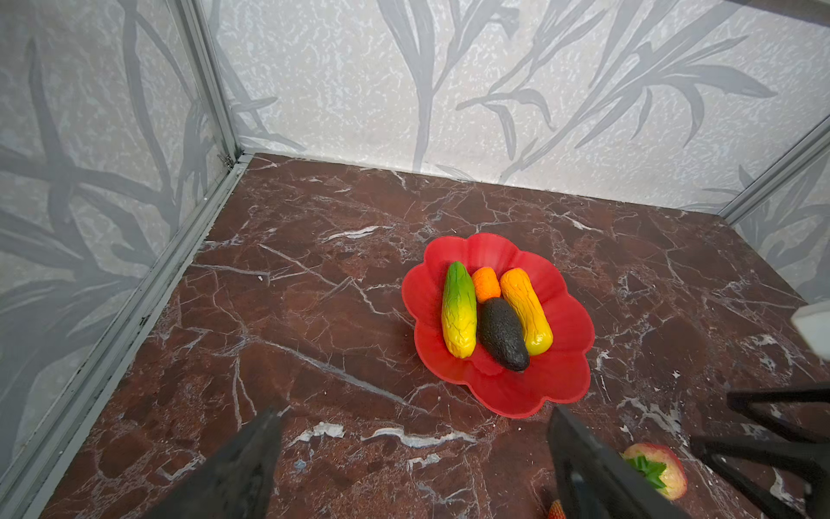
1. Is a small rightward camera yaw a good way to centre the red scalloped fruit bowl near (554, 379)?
Yes.
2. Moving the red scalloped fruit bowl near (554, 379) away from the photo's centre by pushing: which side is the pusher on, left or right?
Left.
